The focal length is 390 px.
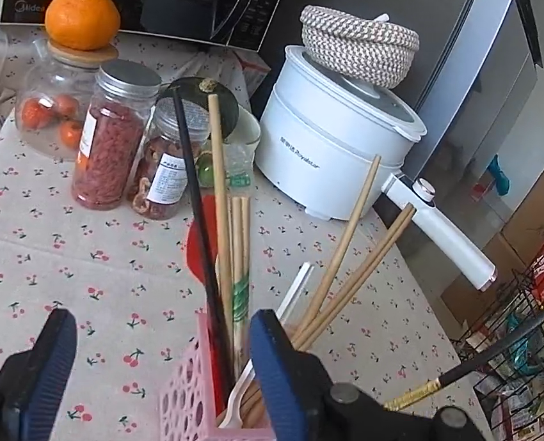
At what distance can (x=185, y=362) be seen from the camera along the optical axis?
0.746ft

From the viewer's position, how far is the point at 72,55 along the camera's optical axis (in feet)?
1.13

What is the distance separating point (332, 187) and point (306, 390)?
0.46 metres

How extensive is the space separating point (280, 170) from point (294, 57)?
6.08 inches

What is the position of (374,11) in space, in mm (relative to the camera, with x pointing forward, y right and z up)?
(681, 225, 397)

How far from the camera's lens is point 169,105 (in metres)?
0.36

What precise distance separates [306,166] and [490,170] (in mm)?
2329

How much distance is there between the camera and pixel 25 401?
0.208 ft

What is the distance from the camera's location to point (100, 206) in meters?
0.37

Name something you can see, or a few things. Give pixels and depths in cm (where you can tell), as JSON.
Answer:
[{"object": "pink perforated holder", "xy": [195, 406]}, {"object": "orange", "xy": [83, 16], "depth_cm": 32.5}, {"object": "black chopstick", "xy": [195, 202], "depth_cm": 18.5}, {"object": "white electric pot", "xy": [333, 138], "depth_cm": 48.7}, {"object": "cherry-print tablecloth", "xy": [64, 266], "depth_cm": 30.3}, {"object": "white plastic fork", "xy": [233, 406], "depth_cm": 21.5}]

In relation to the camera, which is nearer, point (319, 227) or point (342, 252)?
point (342, 252)

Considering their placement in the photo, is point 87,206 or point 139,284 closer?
point 139,284

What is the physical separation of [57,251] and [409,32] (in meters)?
0.50

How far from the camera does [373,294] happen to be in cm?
49.8

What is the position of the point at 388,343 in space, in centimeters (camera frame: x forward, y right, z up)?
(44.1, 14.6, -14.2)

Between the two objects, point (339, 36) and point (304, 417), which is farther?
point (339, 36)

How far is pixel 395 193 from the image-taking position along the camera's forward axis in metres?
0.54

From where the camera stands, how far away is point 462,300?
117.4cm
